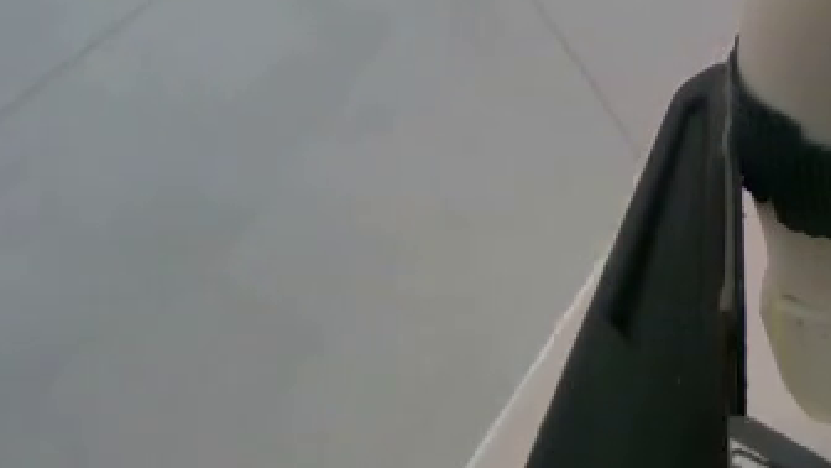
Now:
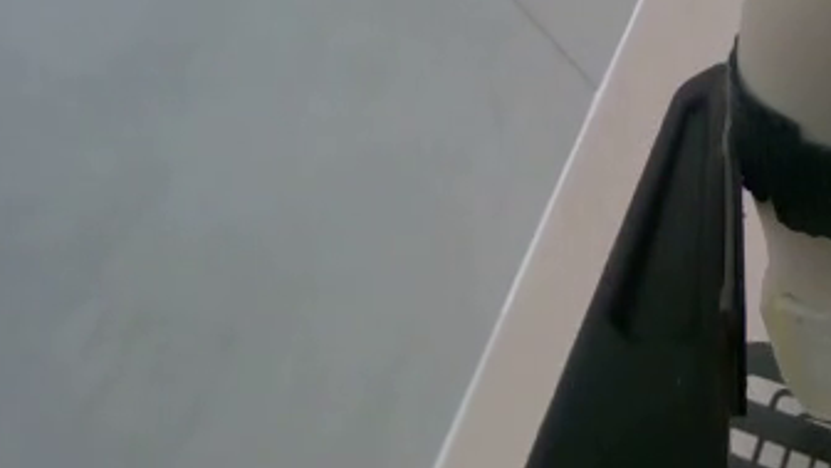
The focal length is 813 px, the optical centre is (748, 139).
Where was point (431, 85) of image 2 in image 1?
[513, 153]
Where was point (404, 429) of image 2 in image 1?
[434, 445]
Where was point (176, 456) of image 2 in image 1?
[255, 427]
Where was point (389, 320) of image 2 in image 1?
[441, 347]
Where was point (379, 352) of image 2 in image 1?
[427, 373]
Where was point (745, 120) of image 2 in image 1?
on the gripper
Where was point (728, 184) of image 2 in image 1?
on the gripper
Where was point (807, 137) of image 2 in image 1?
on the gripper
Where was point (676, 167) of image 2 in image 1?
on the gripper
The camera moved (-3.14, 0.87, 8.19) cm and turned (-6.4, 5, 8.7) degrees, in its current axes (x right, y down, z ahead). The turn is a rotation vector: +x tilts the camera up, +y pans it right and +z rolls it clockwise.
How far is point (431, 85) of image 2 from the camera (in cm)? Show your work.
Match in image 1: (513, 153)
Lens distortion: small
Without the rotation = (513, 153) rotated by (6.4, -5, -8.7) degrees = (432, 103)
Parallax in y = 103 - 85 = 18 px
Pixels from centre = 103 - 139 = -36 px
Depth = (focal length * move down - pixels from centre * move ahead) / parallax = (813 * 0.87 - (-36) * 8.19) / 18 = (707.31 - (-294.84)) / 18 = 1002.15 / 18 = 55.7 cm
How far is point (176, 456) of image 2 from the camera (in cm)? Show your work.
Match in image 1: (255, 427)
Lens distortion: small
Without the rotation = (255, 427) rotated by (6.4, -5, -8.7) degrees = (219, 418)
Parallax in x = 219 - 176 = 43 px
Pixels from centre = 219 - 748 = -529 px
Depth = (focal length * move right - pixels from centre * move ahead) / parallax = (813 * (-3.14) - (-529) * 8.19) / 43 = (-2552.82 - (-4332.51)) / 43 = 1779.69 / 43 = 41.4 cm
